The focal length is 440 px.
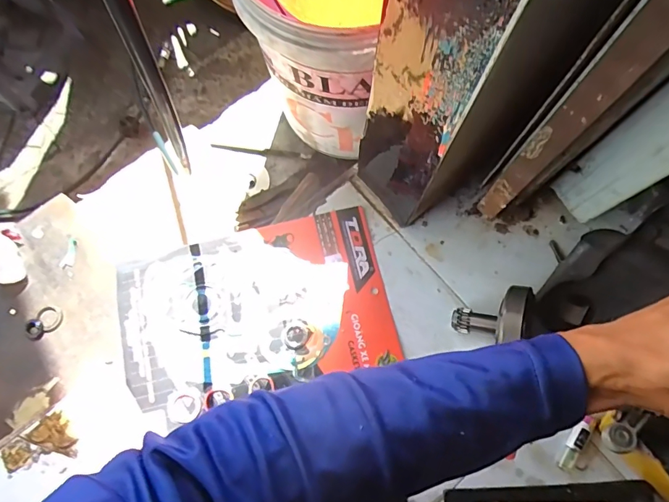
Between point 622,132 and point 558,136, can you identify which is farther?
point 622,132

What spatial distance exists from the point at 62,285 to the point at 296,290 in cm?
40.4

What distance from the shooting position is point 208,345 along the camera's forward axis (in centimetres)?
59.3

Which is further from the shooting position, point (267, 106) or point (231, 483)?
point (267, 106)

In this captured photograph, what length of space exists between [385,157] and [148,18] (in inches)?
36.68

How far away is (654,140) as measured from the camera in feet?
1.470

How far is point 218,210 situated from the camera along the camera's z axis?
78.5 centimetres

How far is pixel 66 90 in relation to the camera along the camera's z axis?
1207mm

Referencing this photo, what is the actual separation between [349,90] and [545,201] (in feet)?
1.092

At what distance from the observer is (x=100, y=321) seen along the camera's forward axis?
0.698 meters

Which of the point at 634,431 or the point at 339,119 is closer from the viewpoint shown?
the point at 634,431

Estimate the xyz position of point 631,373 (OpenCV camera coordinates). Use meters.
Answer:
(0.143, 0.059, 0.214)

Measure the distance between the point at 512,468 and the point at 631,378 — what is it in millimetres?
415

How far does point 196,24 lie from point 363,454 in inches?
50.54

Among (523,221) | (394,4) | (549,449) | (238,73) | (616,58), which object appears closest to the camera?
(616,58)

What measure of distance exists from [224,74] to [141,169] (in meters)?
0.477

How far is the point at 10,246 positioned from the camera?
0.724 m

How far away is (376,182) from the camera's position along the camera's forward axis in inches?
26.41

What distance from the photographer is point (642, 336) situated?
0.219m

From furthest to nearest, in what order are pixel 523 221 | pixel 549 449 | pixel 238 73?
pixel 238 73 > pixel 523 221 > pixel 549 449

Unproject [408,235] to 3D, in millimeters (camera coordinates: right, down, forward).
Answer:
(106, -22, 639)

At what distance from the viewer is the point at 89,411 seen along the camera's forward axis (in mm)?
587

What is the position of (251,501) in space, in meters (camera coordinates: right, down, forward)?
(-0.039, 0.119, 0.212)
